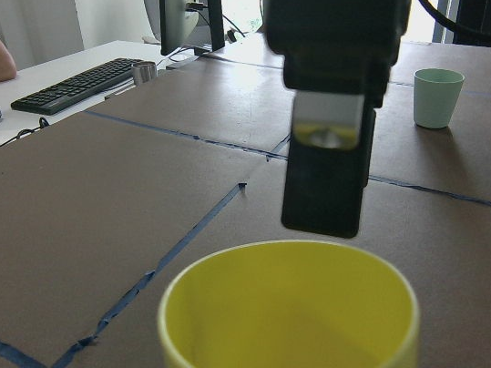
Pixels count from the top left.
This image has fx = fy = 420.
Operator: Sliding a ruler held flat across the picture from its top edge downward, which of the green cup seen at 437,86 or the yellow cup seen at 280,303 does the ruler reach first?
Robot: the green cup
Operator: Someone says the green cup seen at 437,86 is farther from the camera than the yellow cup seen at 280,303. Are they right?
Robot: yes
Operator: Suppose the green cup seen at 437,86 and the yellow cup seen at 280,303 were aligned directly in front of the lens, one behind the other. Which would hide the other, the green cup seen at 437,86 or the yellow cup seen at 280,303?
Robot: the yellow cup
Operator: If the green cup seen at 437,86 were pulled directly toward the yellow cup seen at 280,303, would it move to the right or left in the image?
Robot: left
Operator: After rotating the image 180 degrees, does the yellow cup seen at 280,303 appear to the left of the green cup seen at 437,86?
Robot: no
